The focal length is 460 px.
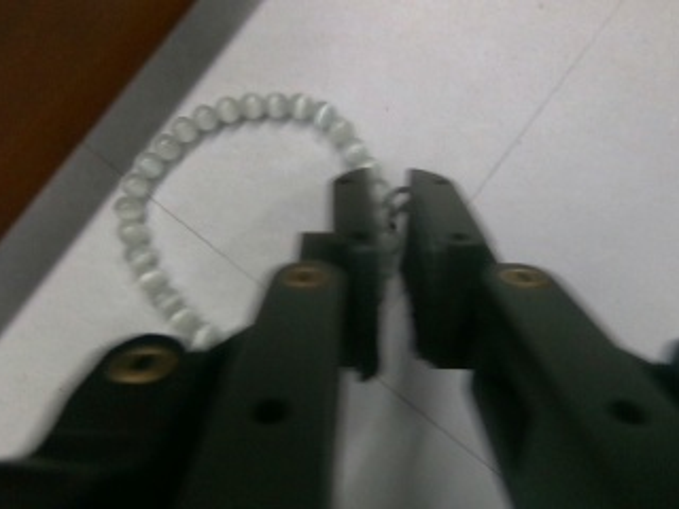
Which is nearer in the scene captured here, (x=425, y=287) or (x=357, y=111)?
(x=425, y=287)

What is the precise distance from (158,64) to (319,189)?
5.0 cm

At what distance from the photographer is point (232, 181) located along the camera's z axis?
110 millimetres

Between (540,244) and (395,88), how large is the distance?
0.170 feet

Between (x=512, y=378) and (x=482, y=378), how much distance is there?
1.2cm

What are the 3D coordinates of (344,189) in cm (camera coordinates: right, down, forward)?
(0.1, -1.3, 9.5)

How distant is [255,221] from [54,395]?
5.9 centimetres

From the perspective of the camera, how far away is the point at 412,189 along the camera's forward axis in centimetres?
9.5

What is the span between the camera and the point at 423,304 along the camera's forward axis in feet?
0.274

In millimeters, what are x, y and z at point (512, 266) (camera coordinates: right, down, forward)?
(30, 2, 78)

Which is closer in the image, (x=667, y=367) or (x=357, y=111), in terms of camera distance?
(x=667, y=367)

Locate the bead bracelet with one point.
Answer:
(228, 185)

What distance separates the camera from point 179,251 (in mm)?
108

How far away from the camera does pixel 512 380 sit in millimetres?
66

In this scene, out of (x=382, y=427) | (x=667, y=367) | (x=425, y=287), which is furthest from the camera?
(x=382, y=427)

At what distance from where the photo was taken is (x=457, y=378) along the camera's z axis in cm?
10.5

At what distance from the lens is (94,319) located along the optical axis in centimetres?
10.6

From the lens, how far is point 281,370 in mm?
57
